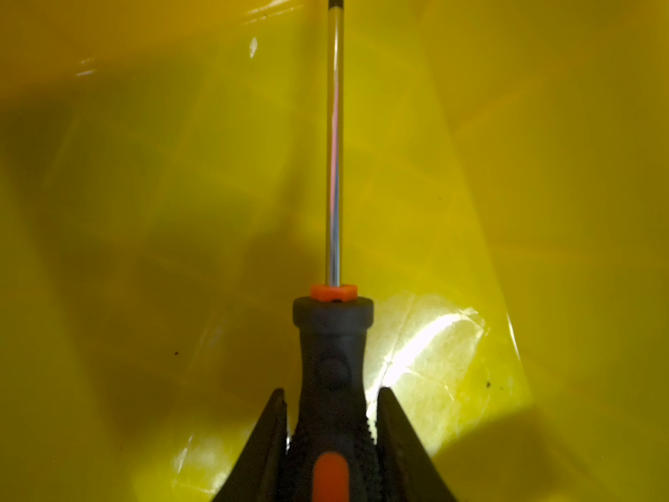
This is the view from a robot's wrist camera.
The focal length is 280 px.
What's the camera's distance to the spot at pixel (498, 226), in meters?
About 0.101m from the camera.
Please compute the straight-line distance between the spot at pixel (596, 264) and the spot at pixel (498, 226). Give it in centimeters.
Around 3.2cm.
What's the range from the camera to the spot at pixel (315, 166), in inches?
Its depth is about 4.1in.
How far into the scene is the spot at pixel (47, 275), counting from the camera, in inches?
Approximately 3.7in.
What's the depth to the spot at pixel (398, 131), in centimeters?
10.6cm, roughly.
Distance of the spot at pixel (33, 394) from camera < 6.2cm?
no
